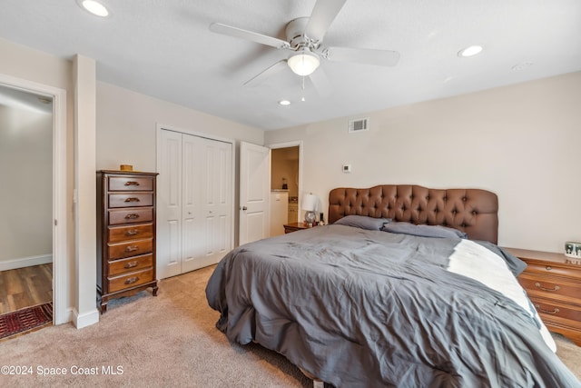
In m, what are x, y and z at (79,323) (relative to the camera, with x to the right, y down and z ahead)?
(-1.86, 1.14, 2.04)

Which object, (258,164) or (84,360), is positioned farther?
(258,164)

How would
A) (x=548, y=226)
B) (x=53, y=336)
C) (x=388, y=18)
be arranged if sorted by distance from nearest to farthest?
1. (x=388, y=18)
2. (x=53, y=336)
3. (x=548, y=226)

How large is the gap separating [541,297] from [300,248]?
214 cm

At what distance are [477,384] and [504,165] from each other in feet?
8.06

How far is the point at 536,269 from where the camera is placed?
6.64 feet

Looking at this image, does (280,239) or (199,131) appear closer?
(280,239)

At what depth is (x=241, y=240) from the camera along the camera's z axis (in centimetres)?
401

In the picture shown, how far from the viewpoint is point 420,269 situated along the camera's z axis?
145 cm

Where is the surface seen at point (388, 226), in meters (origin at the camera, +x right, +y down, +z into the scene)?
(1.18, 0.40, 2.79)

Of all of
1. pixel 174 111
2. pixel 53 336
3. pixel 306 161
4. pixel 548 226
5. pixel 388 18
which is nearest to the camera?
pixel 388 18

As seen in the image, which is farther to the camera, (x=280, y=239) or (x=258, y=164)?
(x=258, y=164)

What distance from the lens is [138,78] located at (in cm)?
248

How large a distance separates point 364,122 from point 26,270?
17.7ft

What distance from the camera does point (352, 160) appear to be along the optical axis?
3551 mm

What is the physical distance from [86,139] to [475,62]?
3543mm

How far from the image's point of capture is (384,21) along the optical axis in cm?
156

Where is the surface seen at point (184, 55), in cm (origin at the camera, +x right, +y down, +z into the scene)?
(-93, -121, 203)

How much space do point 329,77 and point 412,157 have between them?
1569mm

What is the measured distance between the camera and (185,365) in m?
1.64

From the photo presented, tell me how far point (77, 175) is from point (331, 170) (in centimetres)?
309

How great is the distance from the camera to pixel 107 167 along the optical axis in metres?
2.63

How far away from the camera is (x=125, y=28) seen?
1.69 metres
